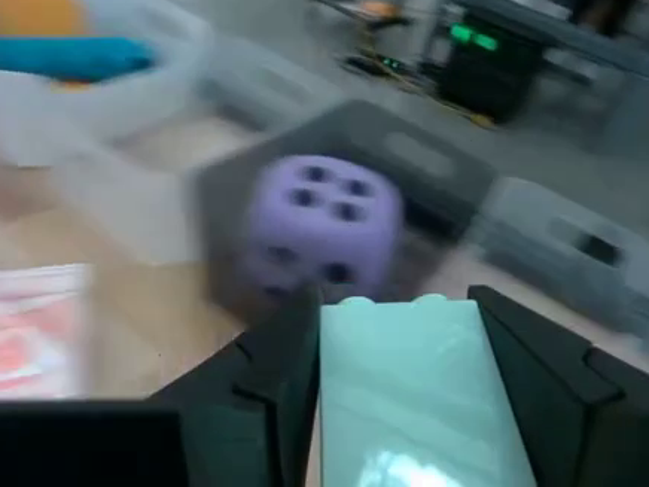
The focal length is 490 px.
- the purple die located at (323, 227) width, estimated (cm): 8.6
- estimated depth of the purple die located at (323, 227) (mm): 261
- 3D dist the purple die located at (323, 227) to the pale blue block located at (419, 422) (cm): 18.7
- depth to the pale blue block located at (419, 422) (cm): 7.9
